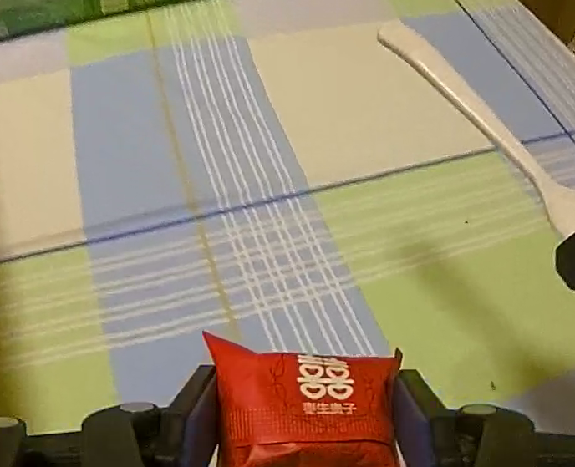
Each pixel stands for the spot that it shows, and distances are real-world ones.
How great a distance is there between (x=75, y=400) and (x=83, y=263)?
0.09 m

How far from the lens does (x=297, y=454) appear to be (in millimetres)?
130

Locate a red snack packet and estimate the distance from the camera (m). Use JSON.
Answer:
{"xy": [310, 423], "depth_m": 0.134}

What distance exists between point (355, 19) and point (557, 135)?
0.20m

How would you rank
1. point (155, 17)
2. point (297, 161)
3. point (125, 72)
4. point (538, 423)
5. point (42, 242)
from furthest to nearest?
point (155, 17)
point (125, 72)
point (297, 161)
point (42, 242)
point (538, 423)

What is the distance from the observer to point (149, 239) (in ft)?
1.21

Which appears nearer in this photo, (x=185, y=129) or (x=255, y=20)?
(x=185, y=129)

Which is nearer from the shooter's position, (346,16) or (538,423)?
(538,423)

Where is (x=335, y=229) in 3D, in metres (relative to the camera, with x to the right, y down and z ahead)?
(0.030, -0.003, 0.385)

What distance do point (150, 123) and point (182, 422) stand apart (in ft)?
1.14

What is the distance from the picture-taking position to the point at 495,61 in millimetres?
513

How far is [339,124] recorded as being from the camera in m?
0.44

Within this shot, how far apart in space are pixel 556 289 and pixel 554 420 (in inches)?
3.59

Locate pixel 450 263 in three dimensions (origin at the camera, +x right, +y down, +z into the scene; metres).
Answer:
(0.099, 0.018, 0.373)

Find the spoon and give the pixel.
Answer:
(498, 134)

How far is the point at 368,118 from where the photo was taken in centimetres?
45.0

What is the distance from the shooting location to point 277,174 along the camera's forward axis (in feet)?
1.34

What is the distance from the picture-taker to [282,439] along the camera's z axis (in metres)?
0.13

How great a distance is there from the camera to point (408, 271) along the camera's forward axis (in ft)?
1.21
